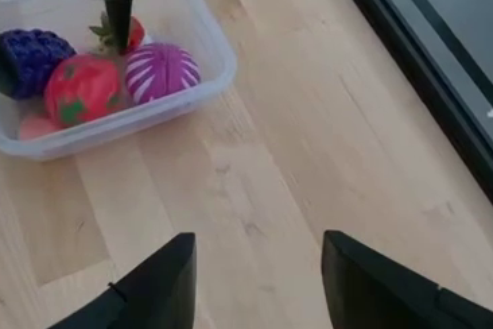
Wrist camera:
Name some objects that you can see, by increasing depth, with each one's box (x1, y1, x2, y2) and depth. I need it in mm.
- red toy strawberry: [44, 54, 124, 127], 285 mm
- pink toy: [18, 113, 61, 140], 290 mm
- purple striped toy ball: [127, 43, 201, 105], 308 mm

